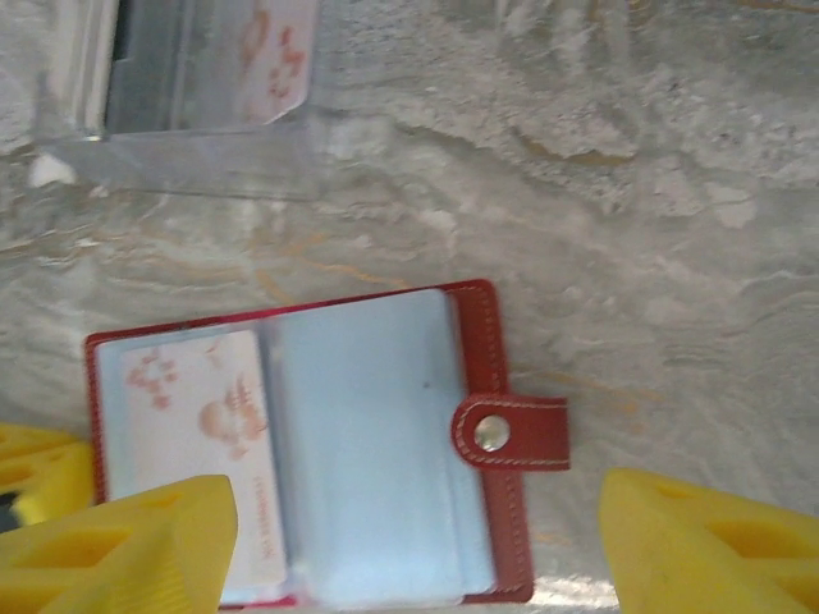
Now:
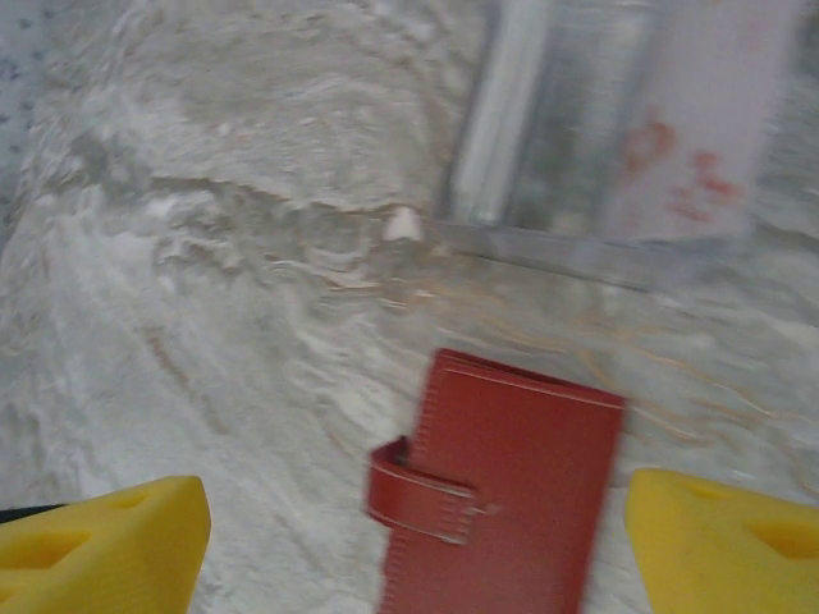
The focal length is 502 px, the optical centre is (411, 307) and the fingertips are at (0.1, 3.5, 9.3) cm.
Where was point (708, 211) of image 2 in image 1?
[288, 85]
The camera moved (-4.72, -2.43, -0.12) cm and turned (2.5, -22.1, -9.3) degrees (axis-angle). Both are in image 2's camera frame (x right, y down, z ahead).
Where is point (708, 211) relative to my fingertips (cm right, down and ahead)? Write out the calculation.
In image 1: (288, 85)
Lens distortion: small
Without the rotation = (288, 85) rotated by (-2.5, 22.1, 9.3) degrees = (519, 111)
Disparity in x = 519 − 708 = -189 px
Pixels from centre = 519 − 411 = 108 px
Depth = (focal length × move right − pixels from centre × move ahead) ÷ disparity = (502 × (-4.72) − 108 × (-0.12)) ÷ (-189) = (-2369.44 − (-12.96)) ÷ (-189) = -2356.48 ÷ (-189) = 12.5 cm
Right of the camera = (x − centre x) × depth ÷ focal length = (708 − 411) × 12.5 ÷ 502 = 7.4 cm
Down from the camera = (y − centre y) × depth ÷ focal length = (211 − 307) × 12.5 ÷ 502 = -2.4 cm
Offset = (right, down, depth) − fingertips = (7.4, -2.4, 12.5) − (0.1, 3.5, 9.3) = (7.3, -5.9, 3.2) cm
Between the fingers? no
